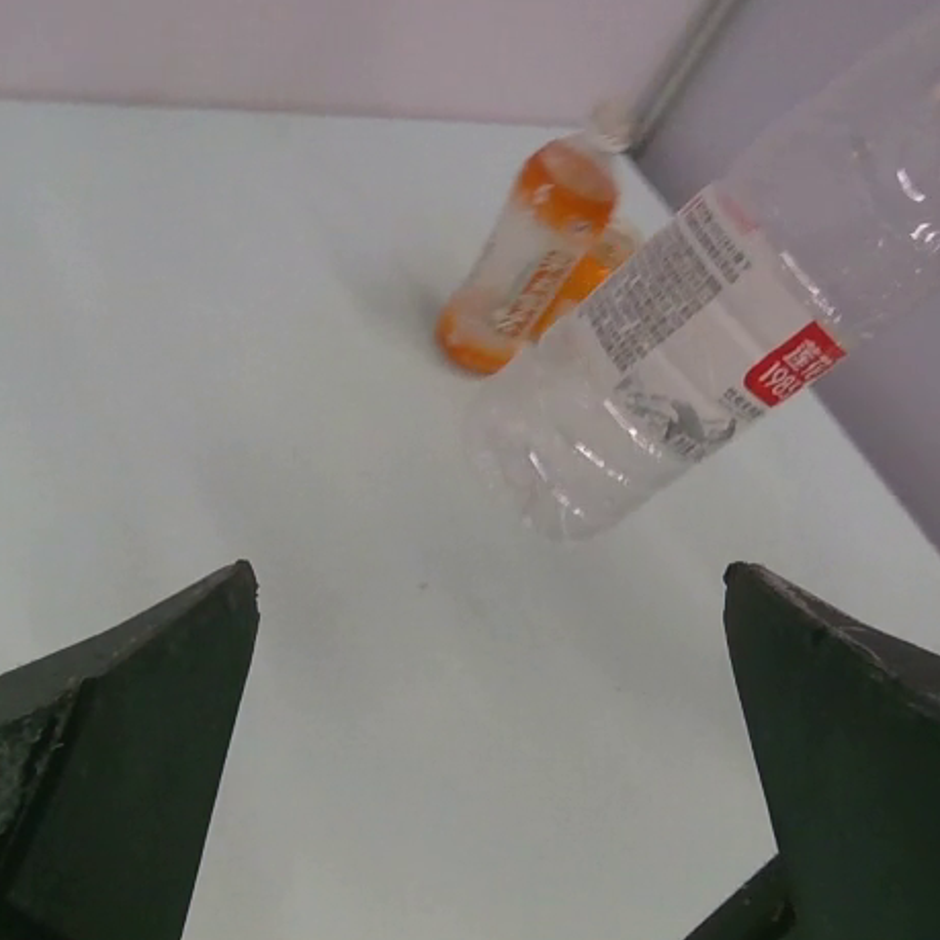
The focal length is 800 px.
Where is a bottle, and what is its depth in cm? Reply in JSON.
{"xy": [879, 187], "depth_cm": 19.2}
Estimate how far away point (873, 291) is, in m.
0.203
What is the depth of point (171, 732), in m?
0.110
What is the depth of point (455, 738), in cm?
45.5
